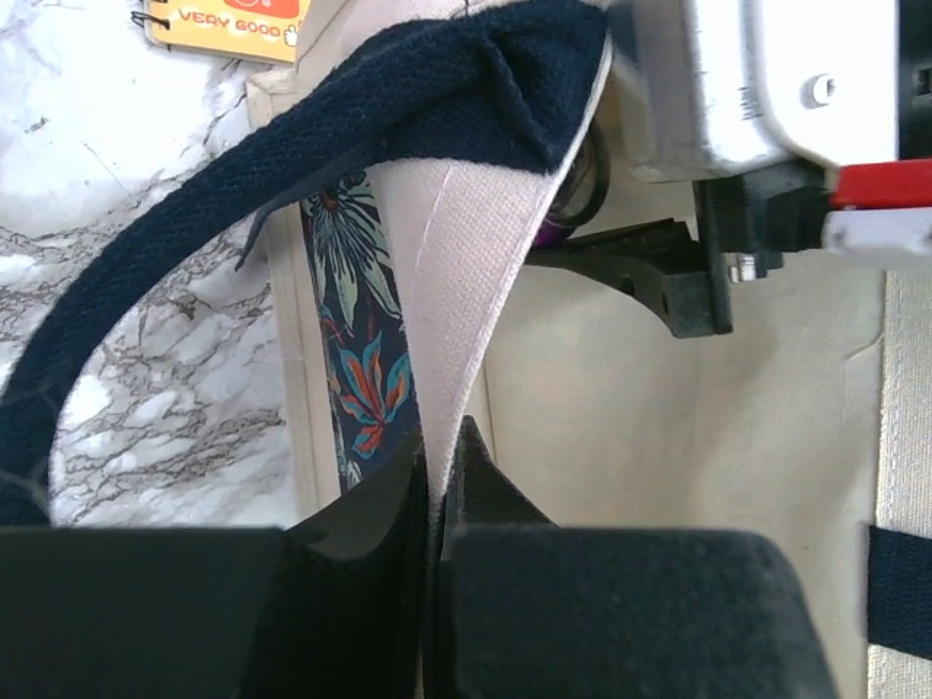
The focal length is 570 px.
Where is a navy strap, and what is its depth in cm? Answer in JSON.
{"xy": [900, 557], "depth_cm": 17.6}
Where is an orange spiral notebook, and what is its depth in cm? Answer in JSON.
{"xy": [254, 29], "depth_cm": 29.4}
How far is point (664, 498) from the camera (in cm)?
25.5
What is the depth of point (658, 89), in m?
0.104
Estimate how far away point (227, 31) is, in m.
0.288
